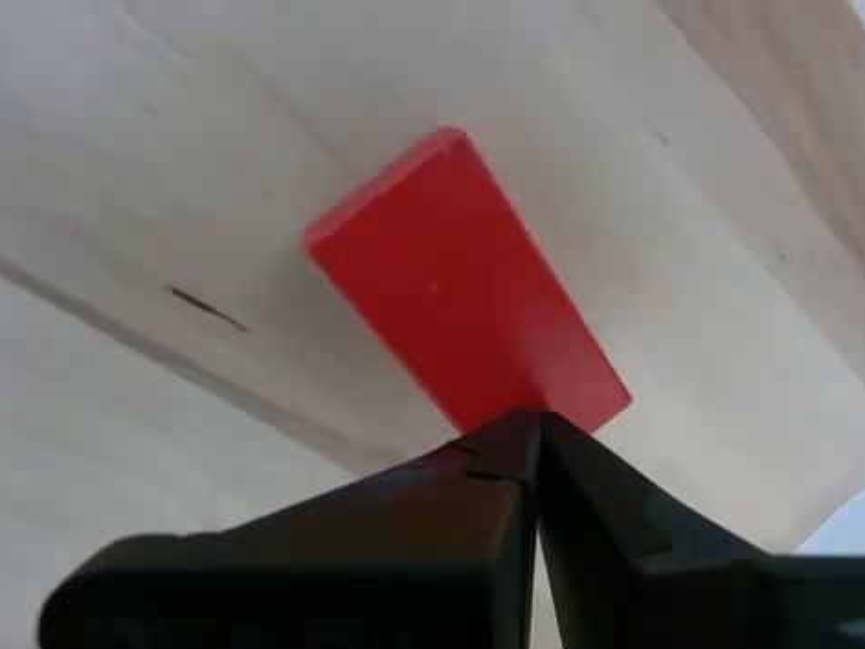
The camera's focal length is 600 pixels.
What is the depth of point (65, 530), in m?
0.105
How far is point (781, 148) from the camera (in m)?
0.114
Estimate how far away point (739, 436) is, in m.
0.140
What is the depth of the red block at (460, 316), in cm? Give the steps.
True size ~ 2.8 cm
Edge pixels: (399, 357), (545, 260)
Apparent size = sqrt((545 - 399)**2 + (357 - 260)**2) = 175 px
Depth = focal length * true size / apparent size = 600 * 2.8 / 175 = 9.6 cm
